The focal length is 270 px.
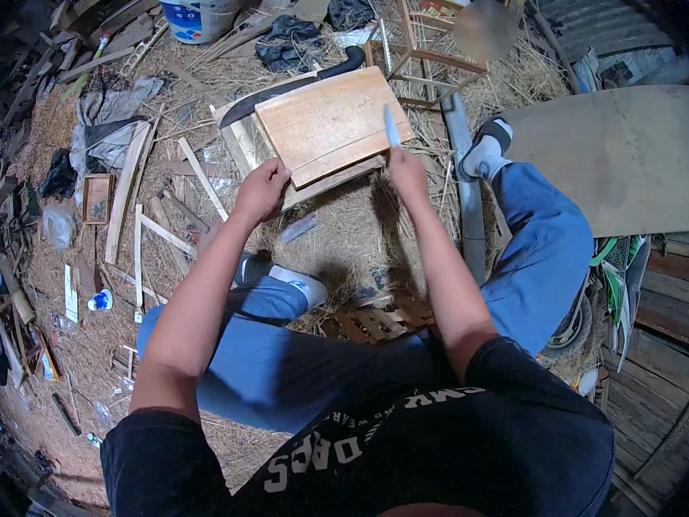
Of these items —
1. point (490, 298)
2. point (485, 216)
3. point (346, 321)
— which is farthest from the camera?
point (485, 216)

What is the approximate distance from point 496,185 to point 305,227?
1.706 feet

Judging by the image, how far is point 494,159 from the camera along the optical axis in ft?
2.02

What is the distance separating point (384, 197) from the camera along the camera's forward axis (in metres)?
0.78

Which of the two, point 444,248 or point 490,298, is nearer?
point 444,248

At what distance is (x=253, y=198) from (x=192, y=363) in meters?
0.25

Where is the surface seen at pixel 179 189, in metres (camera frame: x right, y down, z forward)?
(-0.496, -0.210, 0.665)

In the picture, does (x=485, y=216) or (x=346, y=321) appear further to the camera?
(x=485, y=216)

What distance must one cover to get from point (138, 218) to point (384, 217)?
776 millimetres

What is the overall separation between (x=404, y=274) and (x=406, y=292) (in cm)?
5.9

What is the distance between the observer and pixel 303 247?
741 mm

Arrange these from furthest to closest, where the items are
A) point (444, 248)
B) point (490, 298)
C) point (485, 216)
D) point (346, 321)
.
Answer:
1. point (485, 216)
2. point (346, 321)
3. point (490, 298)
4. point (444, 248)

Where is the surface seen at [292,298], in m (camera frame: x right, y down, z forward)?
(-0.121, 0.091, 0.599)

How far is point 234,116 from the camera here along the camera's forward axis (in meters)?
0.46

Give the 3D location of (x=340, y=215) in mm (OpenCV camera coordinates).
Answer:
(-10, -121, 743)

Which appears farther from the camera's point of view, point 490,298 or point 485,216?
point 485,216

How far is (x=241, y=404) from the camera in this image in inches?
13.06

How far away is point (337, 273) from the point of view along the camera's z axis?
77.9cm

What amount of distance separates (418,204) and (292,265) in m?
0.43

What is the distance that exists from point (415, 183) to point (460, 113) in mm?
538

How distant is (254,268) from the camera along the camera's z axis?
0.73 meters

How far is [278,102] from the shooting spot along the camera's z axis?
439 millimetres

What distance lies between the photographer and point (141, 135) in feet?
1.84
